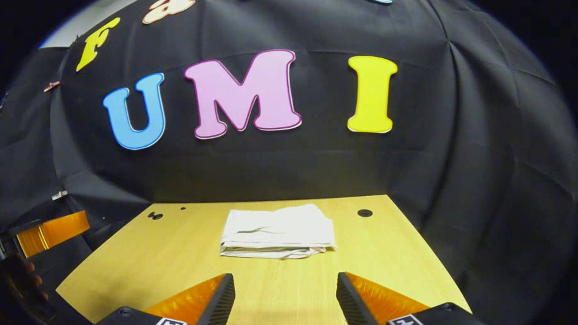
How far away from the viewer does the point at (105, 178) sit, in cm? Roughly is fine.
The depth of the point at (105, 178) is 70 cm.
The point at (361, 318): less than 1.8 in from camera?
no
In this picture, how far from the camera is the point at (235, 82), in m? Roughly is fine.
Looking through the camera, the point at (235, 82) is about 0.58 m away.
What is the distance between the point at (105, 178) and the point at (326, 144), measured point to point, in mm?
The straight-line distance between the point at (105, 178) and the point at (326, 144) is 1056 mm.
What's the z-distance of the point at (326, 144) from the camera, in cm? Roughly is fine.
The point at (326, 144) lies at roughly 69 cm from the camera.
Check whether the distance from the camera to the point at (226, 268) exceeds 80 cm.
no
